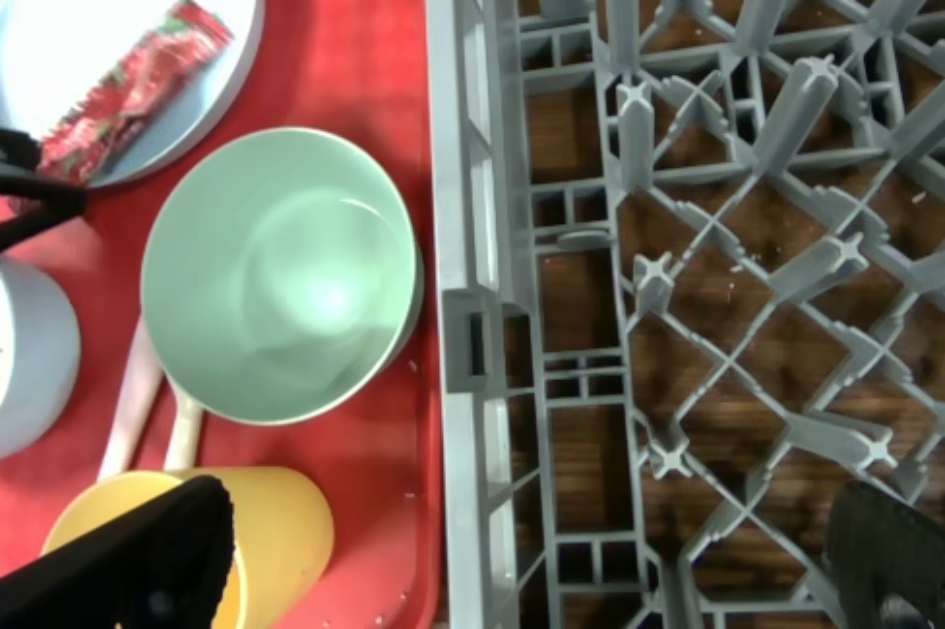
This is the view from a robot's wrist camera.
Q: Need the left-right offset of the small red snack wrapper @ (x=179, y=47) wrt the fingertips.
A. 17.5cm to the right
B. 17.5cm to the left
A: B. 17.5cm to the left
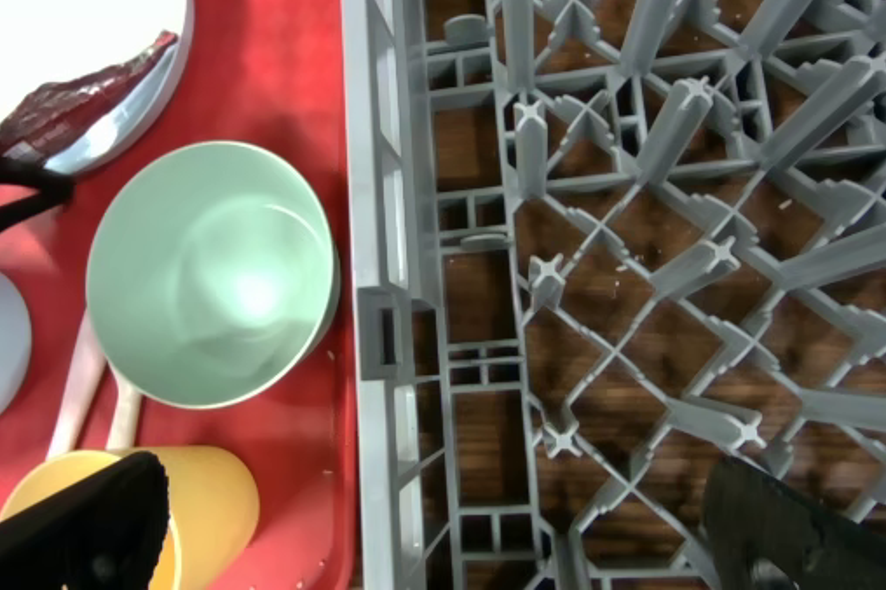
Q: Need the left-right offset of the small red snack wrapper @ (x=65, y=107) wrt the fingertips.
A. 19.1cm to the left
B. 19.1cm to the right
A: A. 19.1cm to the left
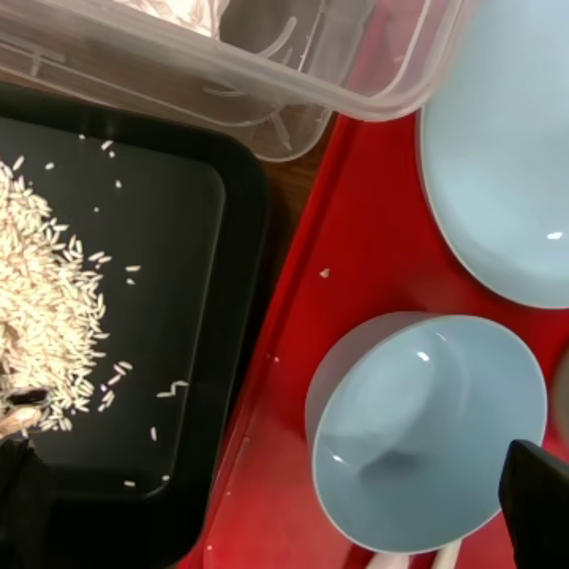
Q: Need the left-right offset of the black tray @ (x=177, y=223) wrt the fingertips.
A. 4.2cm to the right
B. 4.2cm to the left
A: B. 4.2cm to the left
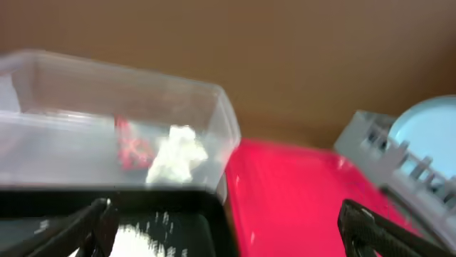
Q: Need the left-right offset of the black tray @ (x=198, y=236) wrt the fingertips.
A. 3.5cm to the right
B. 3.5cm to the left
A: B. 3.5cm to the left
